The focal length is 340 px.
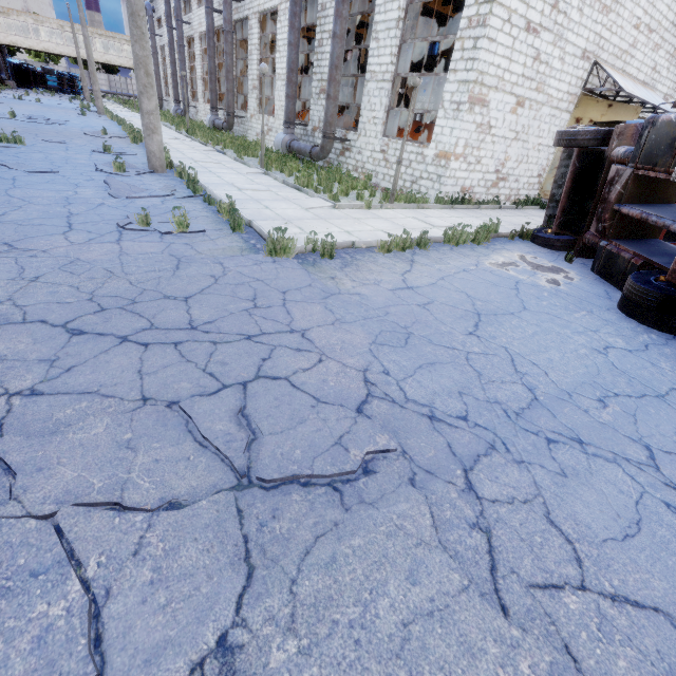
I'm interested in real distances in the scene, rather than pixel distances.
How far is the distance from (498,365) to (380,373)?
1432 millimetres

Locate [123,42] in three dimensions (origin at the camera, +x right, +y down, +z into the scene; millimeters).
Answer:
(-28995, -39823, 45594)

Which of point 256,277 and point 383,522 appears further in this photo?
point 256,277

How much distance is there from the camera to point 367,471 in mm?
2400

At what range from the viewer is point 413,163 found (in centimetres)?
1290

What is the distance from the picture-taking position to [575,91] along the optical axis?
43.3 ft

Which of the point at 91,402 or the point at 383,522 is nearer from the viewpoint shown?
the point at 383,522

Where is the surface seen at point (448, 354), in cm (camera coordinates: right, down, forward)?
(126, 19, 387)

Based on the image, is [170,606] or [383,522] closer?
[170,606]

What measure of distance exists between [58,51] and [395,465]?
216ft

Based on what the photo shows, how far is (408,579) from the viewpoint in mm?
1812

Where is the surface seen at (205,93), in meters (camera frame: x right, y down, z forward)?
(-12.45, -22.97, 31.75)

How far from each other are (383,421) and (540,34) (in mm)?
14568

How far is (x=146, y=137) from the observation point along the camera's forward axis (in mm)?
9828

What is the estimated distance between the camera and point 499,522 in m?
2.21

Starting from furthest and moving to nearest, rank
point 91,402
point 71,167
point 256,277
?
point 71,167 > point 256,277 > point 91,402

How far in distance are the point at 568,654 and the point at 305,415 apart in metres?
1.99

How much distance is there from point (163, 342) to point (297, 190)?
9.14m

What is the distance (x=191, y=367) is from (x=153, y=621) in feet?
6.28

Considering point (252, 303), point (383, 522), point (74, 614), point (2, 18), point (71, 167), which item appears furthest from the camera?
point (2, 18)

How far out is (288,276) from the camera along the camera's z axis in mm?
5113

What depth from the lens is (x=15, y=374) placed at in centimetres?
272

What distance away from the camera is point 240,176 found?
11.8m
